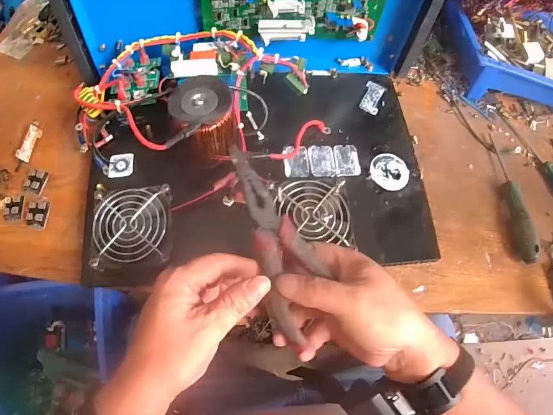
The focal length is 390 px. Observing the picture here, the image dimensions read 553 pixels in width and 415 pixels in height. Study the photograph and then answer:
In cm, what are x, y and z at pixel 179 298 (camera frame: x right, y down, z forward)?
(-6.4, 5.9, 24.0)

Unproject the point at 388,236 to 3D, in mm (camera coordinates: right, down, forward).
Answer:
(122, 30, 406)

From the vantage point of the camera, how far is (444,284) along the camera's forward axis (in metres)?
0.41

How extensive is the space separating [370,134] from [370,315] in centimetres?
26.8

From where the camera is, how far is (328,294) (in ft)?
0.82

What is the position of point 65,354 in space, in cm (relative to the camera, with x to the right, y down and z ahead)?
(-55.2, 36.7, 83.3)

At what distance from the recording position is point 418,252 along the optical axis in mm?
402

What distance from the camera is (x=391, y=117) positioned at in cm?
46.5

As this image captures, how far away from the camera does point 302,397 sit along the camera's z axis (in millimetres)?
486

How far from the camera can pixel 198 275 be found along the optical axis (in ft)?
0.84

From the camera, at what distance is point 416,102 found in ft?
1.69

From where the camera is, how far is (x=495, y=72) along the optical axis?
48.3cm

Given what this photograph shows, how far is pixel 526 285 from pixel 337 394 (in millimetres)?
304

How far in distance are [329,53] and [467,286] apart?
13.29 inches

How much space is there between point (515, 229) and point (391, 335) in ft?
1.04

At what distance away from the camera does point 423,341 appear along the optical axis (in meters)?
0.25
